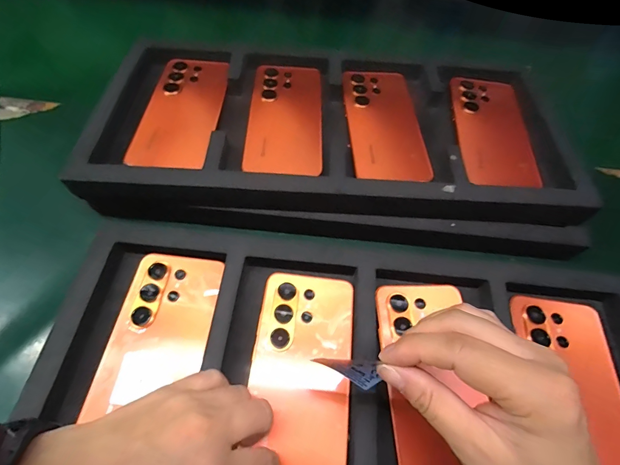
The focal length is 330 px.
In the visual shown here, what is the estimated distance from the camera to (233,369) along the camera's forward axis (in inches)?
10.44

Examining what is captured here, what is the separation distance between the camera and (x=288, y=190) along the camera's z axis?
29.3 centimetres

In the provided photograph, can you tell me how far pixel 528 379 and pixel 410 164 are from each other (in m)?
0.23

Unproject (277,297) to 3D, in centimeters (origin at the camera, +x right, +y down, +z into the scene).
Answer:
(-2.8, 5.7, 28.7)

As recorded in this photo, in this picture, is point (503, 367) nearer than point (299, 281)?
Yes

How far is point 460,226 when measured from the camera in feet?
1.05

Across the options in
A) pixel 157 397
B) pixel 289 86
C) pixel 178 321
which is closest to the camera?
pixel 157 397

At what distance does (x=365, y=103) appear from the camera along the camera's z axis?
370 mm

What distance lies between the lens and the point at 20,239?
328 mm

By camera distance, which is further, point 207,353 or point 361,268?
point 361,268

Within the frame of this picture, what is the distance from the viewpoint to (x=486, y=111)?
14.90 inches

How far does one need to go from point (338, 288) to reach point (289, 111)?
202 millimetres

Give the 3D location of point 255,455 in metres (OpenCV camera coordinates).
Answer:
(-0.031, 0.128, 0.190)

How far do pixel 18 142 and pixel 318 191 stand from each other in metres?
0.36

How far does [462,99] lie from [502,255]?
18.5 cm

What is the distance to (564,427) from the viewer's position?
12.9 centimetres

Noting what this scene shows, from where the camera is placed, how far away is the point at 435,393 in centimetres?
15.8

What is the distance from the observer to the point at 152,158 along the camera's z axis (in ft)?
1.04

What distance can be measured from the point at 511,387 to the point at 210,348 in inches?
7.86

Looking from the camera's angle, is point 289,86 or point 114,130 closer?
point 114,130

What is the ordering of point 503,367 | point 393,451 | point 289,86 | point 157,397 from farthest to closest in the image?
point 289,86
point 393,451
point 157,397
point 503,367

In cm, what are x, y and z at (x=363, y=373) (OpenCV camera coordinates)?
(3.0, 8.0, 18.9)
